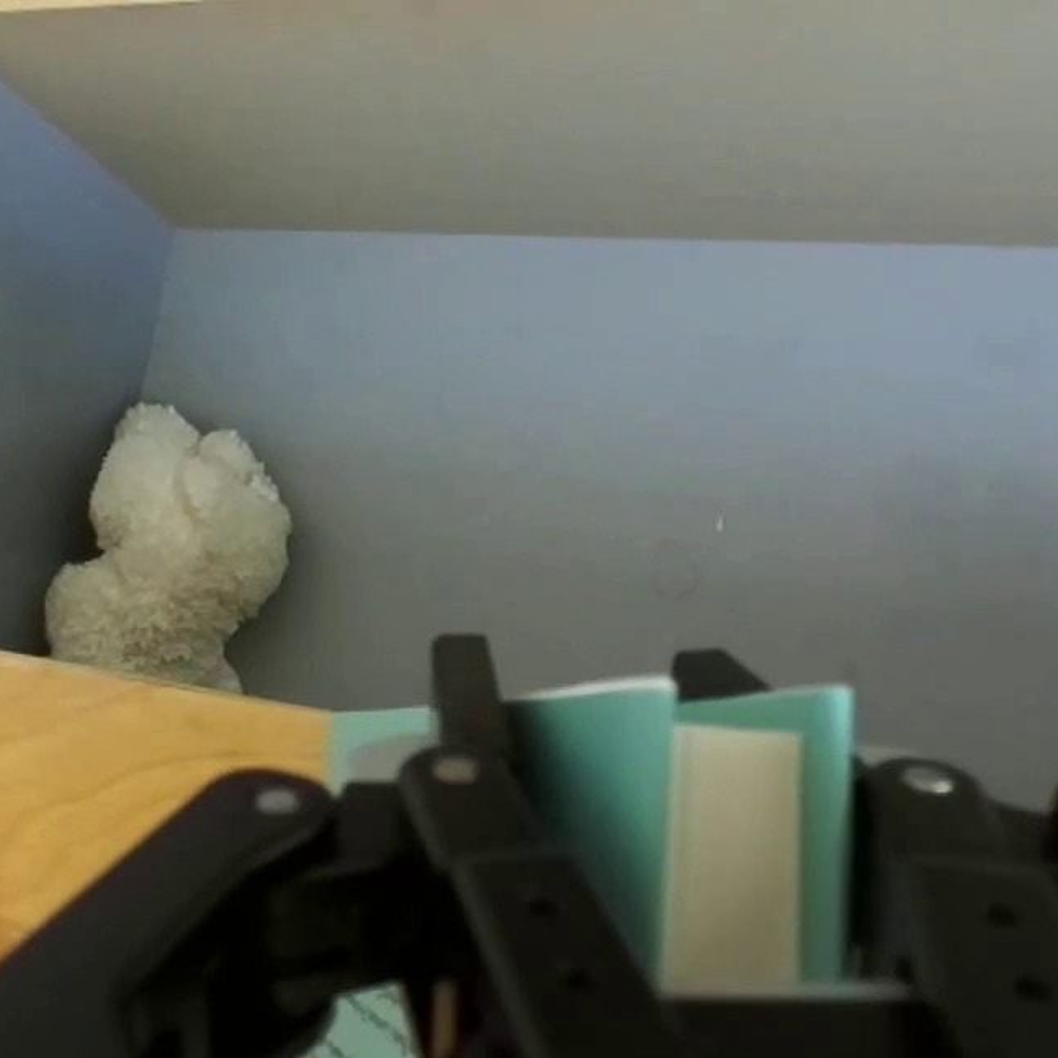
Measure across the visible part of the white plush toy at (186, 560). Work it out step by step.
True size ~ 8.1 cm
Endpoints: (94, 525), (272, 593)
Apparent size = sqrt((272 - 94)**2 + (593 - 525)**2) = 191 px
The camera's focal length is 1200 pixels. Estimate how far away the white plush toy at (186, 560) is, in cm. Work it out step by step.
Distance = focal length * true size / apparent size = 1200 * 8.1 / 191 = 50.9 cm
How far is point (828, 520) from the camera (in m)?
0.468
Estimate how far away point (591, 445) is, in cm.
50.7
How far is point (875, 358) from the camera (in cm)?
46.8
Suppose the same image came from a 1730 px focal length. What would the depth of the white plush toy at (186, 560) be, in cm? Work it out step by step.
Distance = focal length * true size / apparent size = 1730 * 8.1 / 191 = 73.4 cm
